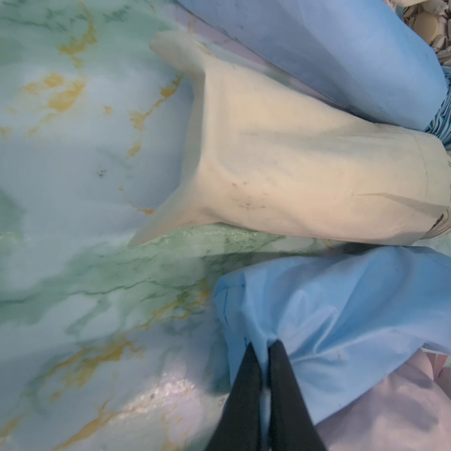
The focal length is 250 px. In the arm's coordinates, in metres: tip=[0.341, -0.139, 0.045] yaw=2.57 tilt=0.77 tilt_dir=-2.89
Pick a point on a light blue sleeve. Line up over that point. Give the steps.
Light blue sleeve: at (344, 44)
Spot straight below the gripper: (222, 328)
Error right in the picture ≈ 0.036 m
Error up in the picture ≈ 0.121 m
Picture right, in the arm's axes = (cos(yaw), sin(yaw)) = (cos(2.57), sin(2.57)) = (-0.841, 0.541)
Picture up, in the arm's axes = (-sin(yaw), cos(yaw)) = (-0.541, -0.841)
Move = error right × picture right + error up × picture up = 0.036 × (-0.841, 0.541) + 0.121 × (-0.541, -0.841) = (-0.096, -0.082) m
New position = tip + move = (0.341, -0.139) + (-0.096, -0.082) = (0.245, -0.221) m
Length of the move = √((-0.096)² + (-0.082)²) = 0.126 m
Lined up before the move (within 0.02 m)? 0.126 ≥ 0.02, so no
